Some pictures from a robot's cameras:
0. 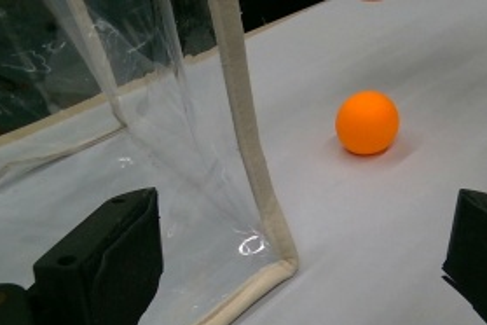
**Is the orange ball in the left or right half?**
right

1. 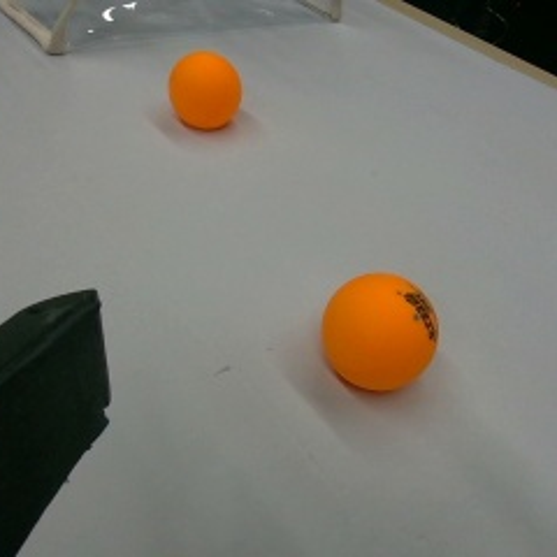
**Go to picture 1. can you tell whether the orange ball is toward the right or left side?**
right

